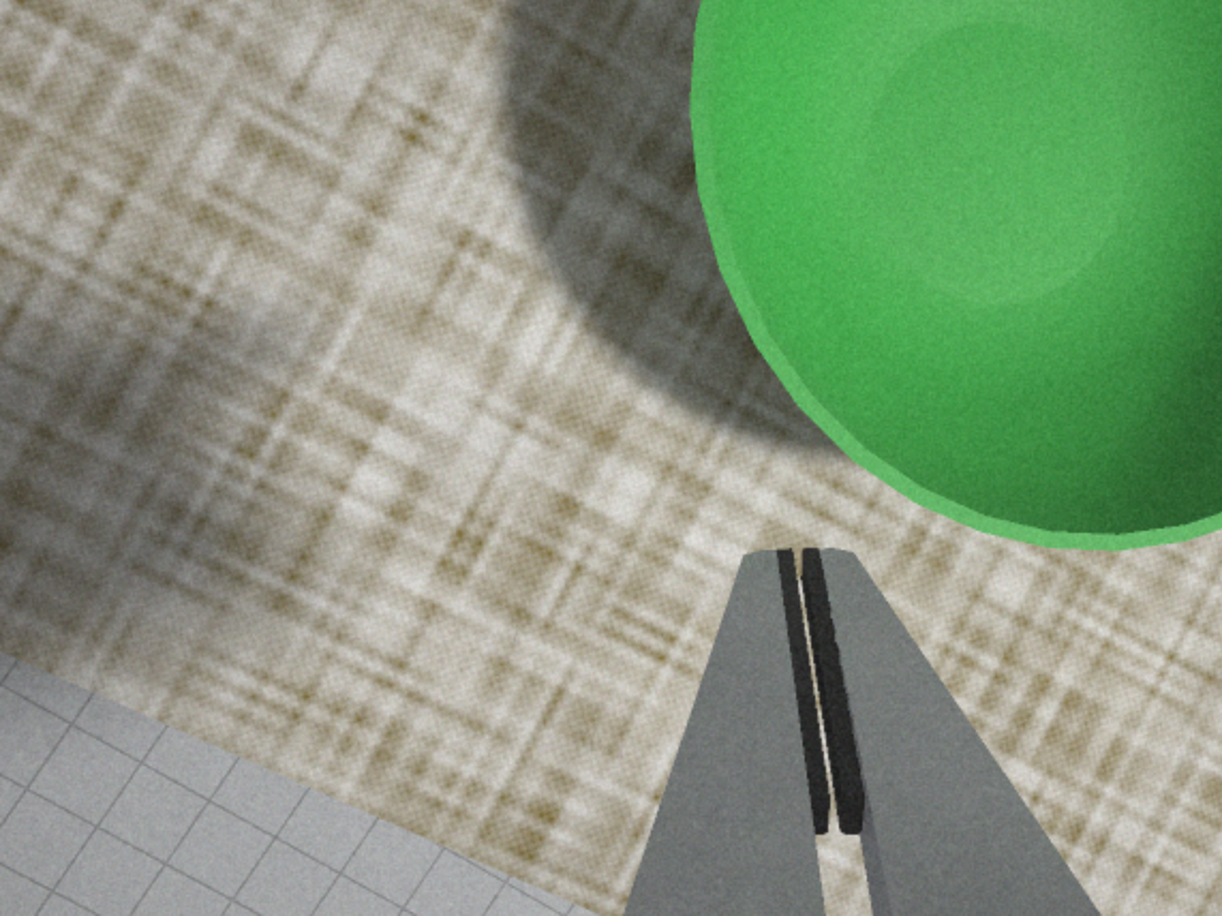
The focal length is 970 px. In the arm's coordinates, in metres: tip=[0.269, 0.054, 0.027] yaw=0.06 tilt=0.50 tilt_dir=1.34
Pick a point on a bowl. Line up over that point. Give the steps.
Bowl: pixel (1051, 191)
Spot straight below the gripper: (662, 446)
Error right in the image ≈ 0.088 m
Error up in the image ≈ 0.055 m
Image right, in the arm's axes = (cos(yaw), sin(yaw)) = (cos(0.06), sin(0.06)) = (0.998, 0.060)
Image up, in the arm's axes = (-sin(yaw), cos(yaw)) = (-0.060, 0.998)
Move = error right · image right + error up · image up = 0.088 · (0.998, 0.060) + 0.055 · (-0.060, 0.998) = (0.085, 0.060) m
Goal = tip + move = (0.269, 0.054) + (0.085, 0.060) = (0.354, 0.114) m
Distance to move = √(0.085² + 0.060²) = 0.104 m
Lined up already (within 0.02 m)? 0.104 ≥ 0.02, so no
